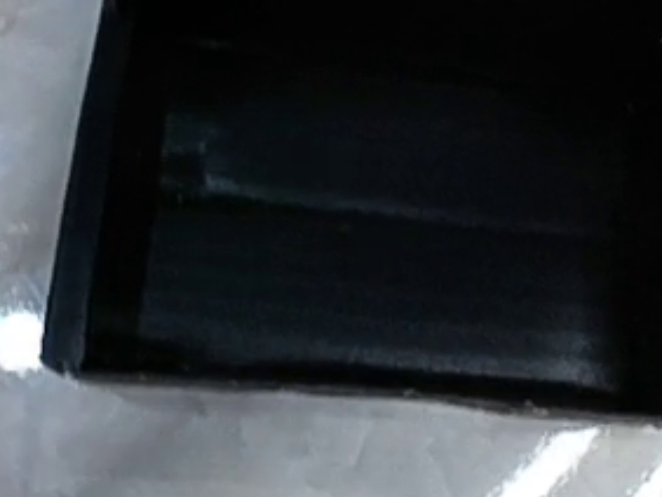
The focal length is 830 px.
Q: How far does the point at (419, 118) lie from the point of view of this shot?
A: approx. 184 millimeters
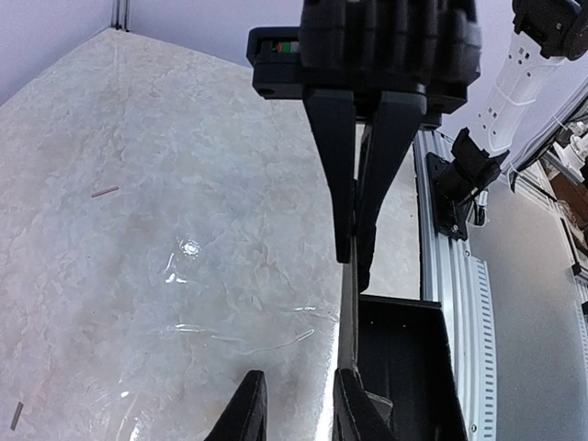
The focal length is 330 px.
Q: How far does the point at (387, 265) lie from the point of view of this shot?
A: approx. 421 millimeters
